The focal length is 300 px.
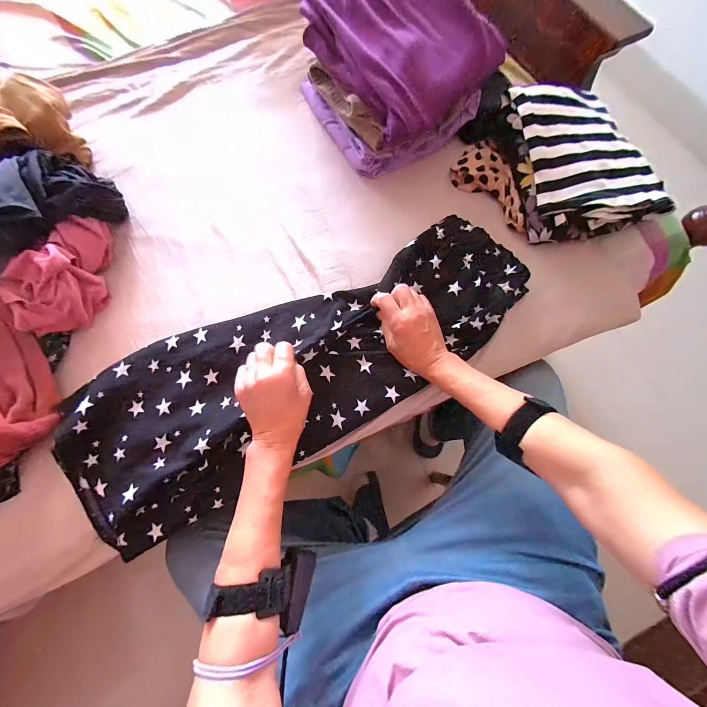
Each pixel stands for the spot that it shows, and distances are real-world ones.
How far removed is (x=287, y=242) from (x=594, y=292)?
496 mm

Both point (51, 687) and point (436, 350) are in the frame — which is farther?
point (51, 687)

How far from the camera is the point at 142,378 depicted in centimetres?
44.3

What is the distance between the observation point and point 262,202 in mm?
543

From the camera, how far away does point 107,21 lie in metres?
0.71

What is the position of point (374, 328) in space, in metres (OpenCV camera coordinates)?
(0.032, -0.038, 0.460)

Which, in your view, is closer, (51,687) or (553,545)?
(553,545)

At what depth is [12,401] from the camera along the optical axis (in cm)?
41.3

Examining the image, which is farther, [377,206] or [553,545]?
[377,206]

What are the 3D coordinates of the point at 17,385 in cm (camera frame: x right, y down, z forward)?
(-47.0, 4.5, 42.4)

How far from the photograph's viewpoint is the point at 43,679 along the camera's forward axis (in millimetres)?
847

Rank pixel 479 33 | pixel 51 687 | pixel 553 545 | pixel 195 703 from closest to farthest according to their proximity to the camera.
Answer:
1. pixel 195 703
2. pixel 553 545
3. pixel 479 33
4. pixel 51 687

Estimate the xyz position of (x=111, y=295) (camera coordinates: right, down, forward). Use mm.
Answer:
(-397, -95, 498)

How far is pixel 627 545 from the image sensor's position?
231 millimetres

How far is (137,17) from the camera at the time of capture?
710mm

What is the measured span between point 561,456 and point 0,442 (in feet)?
2.08

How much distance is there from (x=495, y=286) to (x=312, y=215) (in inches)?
12.81

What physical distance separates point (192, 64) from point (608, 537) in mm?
1030

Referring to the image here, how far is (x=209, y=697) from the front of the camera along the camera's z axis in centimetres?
23.3

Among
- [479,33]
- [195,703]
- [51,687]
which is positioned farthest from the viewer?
[51,687]

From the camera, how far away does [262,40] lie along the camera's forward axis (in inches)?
25.70

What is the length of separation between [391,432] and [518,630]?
63.9 centimetres

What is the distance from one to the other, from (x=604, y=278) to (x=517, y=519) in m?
0.38
